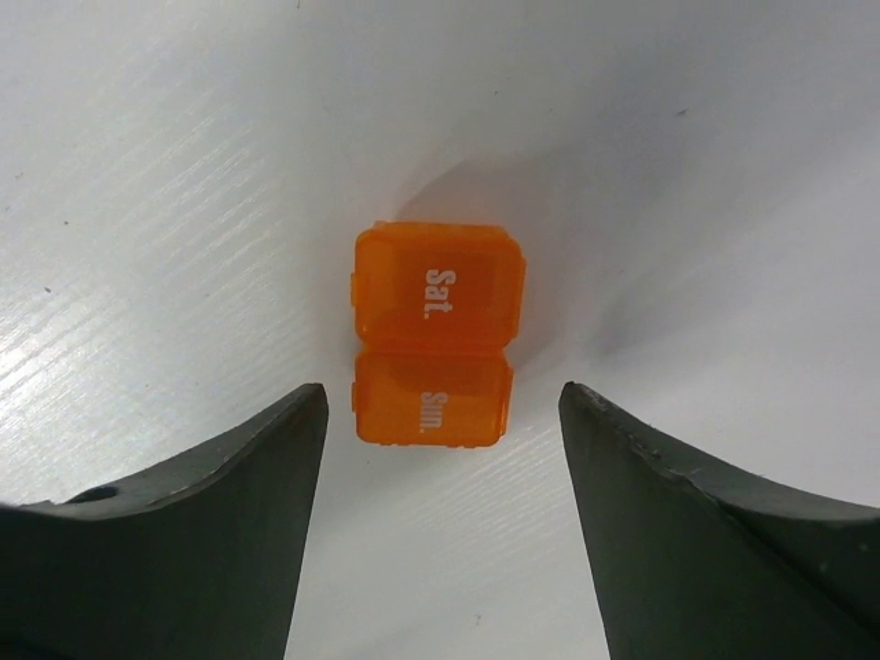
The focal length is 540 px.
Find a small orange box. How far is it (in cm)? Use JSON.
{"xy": [410, 398], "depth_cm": 13.8}
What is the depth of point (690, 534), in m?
0.071
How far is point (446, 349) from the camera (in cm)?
13.3
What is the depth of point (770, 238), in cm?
15.0
